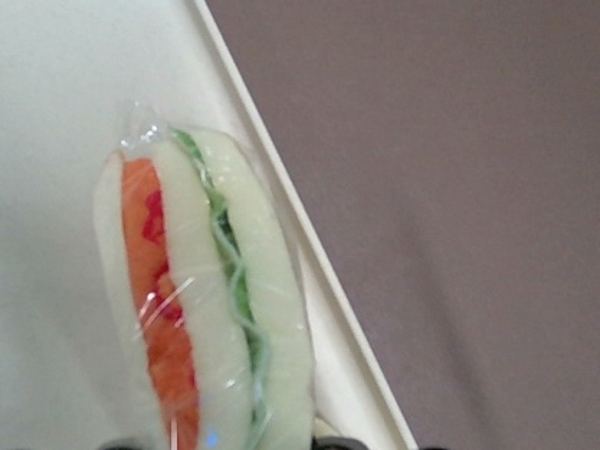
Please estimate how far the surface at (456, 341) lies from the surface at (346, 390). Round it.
5 centimeters
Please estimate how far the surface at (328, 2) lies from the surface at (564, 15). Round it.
10 centimeters
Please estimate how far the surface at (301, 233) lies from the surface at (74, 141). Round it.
9 centimeters
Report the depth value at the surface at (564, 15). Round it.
23 centimeters
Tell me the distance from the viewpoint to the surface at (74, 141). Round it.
19 centimeters
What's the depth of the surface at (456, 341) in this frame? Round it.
21 centimeters
